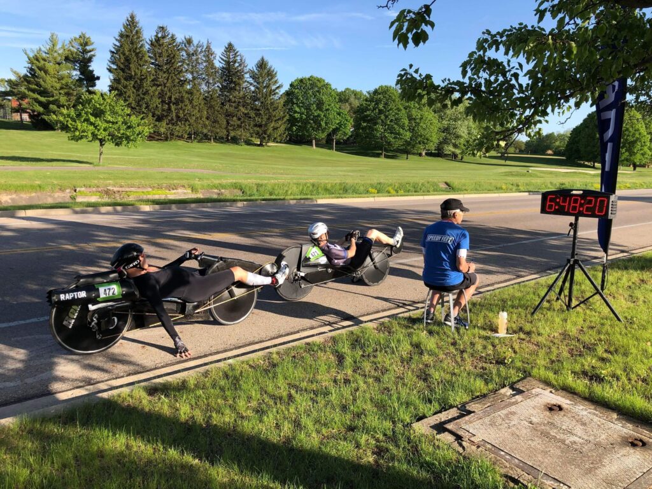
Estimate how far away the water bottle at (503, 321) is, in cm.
541.0
